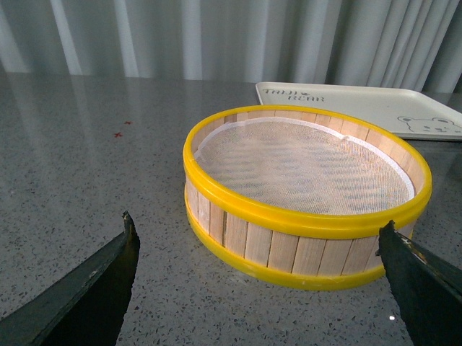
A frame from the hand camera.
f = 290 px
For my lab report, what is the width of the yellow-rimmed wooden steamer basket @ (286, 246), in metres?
approx. 0.171 m
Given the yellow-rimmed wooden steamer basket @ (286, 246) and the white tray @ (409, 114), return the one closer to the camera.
the yellow-rimmed wooden steamer basket
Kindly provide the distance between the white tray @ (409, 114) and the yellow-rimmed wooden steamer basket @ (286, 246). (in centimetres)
approx. 51.8 cm
